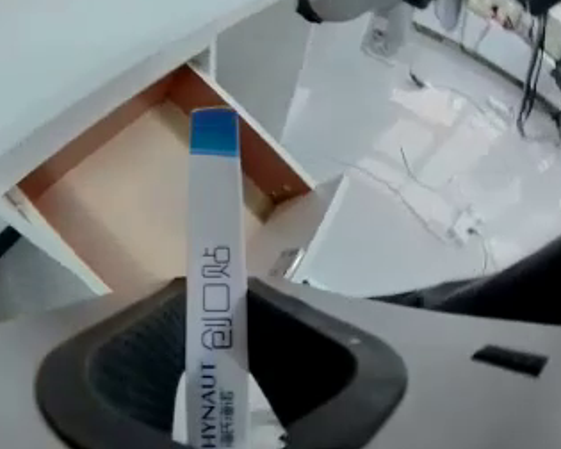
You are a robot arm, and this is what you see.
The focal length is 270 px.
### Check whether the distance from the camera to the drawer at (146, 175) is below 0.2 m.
no

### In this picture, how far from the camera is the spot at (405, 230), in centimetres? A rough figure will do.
110

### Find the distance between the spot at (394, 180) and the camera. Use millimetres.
1184

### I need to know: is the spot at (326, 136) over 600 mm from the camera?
yes

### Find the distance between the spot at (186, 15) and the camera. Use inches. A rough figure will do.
7

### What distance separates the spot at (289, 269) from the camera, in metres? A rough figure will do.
0.30

